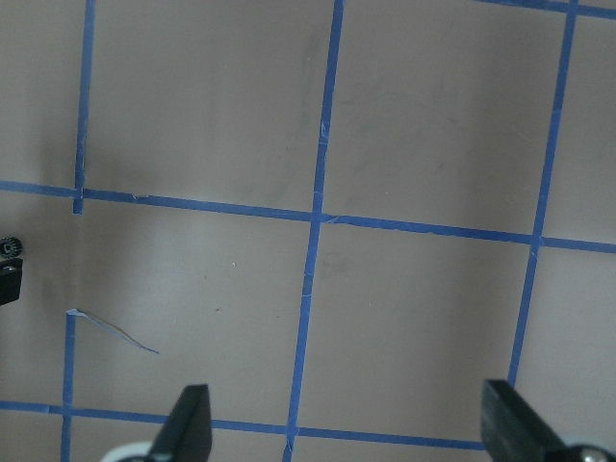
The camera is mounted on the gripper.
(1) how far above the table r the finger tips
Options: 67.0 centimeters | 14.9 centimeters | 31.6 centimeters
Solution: 31.6 centimeters
